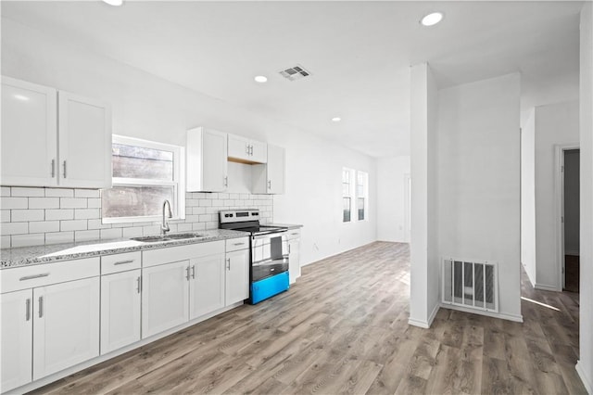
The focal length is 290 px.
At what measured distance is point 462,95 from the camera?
3537 mm

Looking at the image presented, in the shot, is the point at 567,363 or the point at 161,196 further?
the point at 161,196

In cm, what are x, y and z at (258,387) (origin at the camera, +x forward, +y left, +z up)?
(205, 27, -132)

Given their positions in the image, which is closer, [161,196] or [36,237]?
[36,237]

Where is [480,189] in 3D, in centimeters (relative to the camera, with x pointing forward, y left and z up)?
(344, -215, 9)

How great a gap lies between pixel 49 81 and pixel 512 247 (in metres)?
4.86

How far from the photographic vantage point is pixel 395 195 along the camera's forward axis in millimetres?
9102

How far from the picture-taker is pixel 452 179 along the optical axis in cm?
359

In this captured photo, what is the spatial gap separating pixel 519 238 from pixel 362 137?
3.74 m

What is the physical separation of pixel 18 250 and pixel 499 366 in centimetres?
378

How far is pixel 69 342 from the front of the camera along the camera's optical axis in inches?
83.6

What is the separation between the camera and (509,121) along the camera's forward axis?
327 centimetres

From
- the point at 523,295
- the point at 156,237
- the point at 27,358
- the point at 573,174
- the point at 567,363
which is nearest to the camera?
the point at 27,358

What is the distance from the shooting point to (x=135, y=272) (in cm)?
251

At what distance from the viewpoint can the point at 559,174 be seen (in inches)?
165

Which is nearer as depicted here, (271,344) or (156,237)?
(271,344)

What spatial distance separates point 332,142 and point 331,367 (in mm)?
5204

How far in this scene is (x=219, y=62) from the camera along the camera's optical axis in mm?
2998

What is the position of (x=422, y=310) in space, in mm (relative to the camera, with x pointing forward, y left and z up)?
(3033, -1296, -1162)

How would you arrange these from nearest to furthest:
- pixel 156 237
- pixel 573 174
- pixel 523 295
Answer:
pixel 156 237 < pixel 523 295 < pixel 573 174

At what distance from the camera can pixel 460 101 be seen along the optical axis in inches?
140

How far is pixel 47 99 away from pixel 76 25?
0.67m

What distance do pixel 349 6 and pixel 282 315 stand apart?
300 cm
